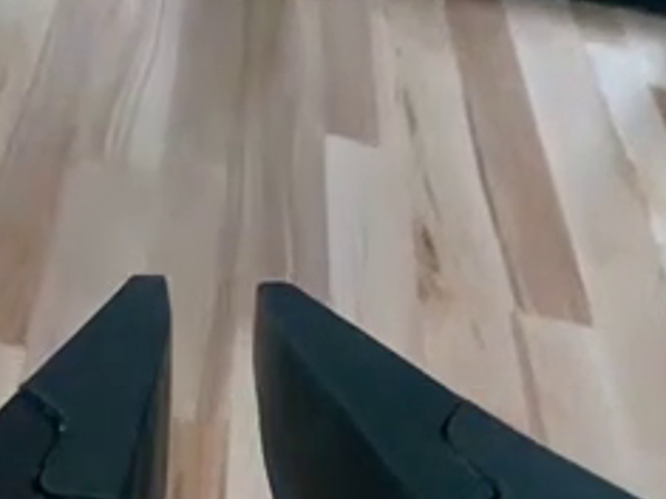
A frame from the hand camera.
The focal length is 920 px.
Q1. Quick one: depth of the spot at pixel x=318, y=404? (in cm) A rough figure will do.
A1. The depth is 8 cm.

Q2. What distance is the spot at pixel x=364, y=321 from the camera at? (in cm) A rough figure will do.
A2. It's 44 cm away.

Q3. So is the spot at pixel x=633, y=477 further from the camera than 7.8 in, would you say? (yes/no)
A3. Yes

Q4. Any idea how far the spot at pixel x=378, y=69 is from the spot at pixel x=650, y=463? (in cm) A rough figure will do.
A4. About 27 cm apart.

